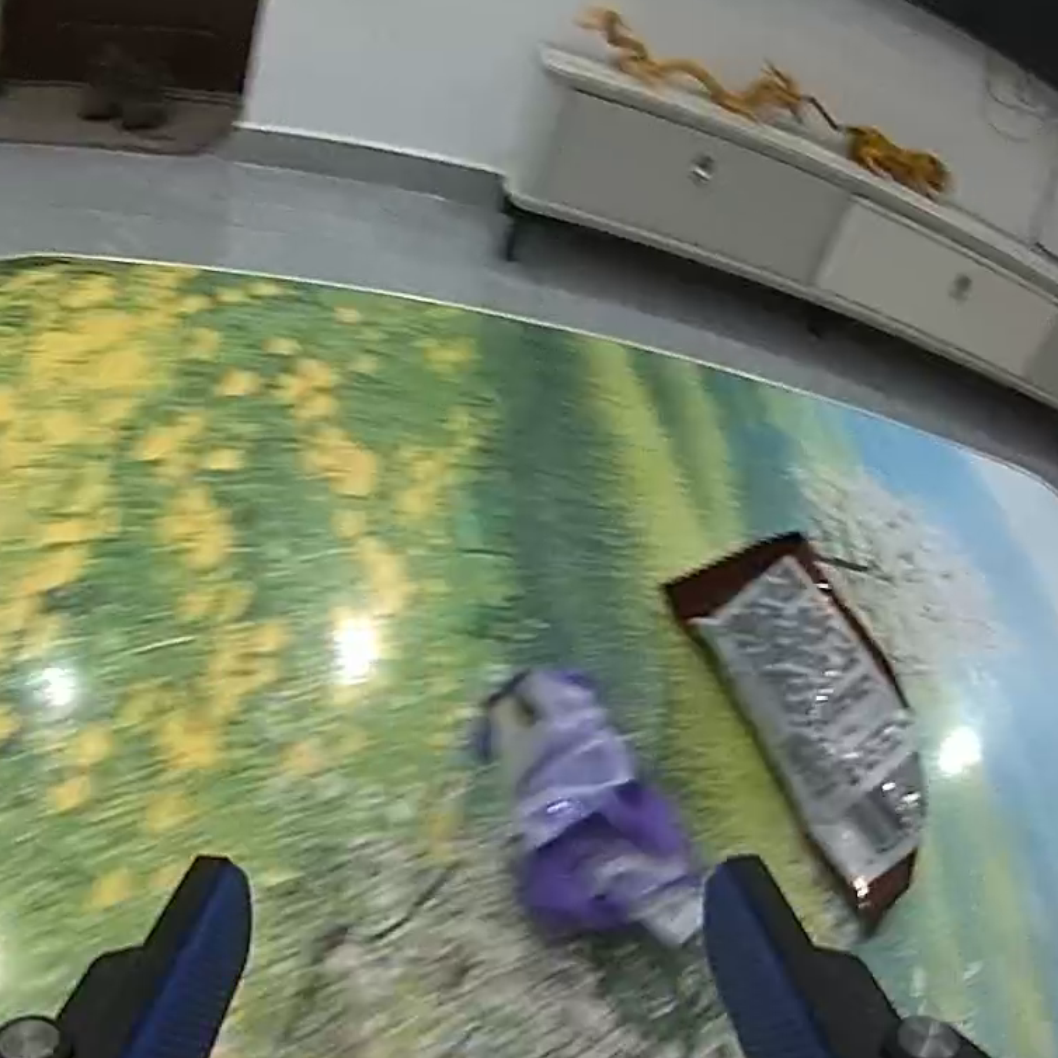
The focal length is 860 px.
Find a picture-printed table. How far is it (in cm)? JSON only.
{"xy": [0, 568], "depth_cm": 20.4}
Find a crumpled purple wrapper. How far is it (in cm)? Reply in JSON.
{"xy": [594, 820], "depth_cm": 16.4}
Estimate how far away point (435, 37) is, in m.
1.47
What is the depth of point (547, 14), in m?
1.42
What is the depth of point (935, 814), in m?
0.23
